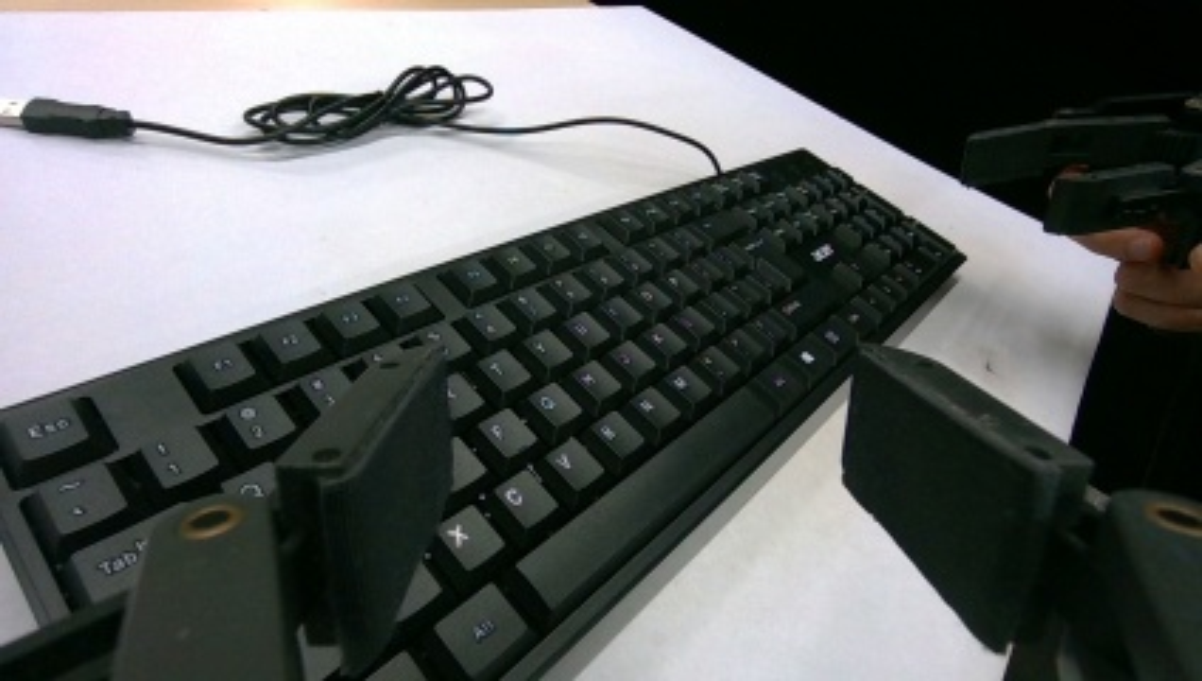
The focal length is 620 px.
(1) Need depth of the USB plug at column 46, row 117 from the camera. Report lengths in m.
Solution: 0.243 m
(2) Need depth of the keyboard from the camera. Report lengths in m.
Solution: 0.227 m
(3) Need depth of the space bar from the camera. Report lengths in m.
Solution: 0.163 m
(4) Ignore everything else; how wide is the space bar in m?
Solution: 0.016 m
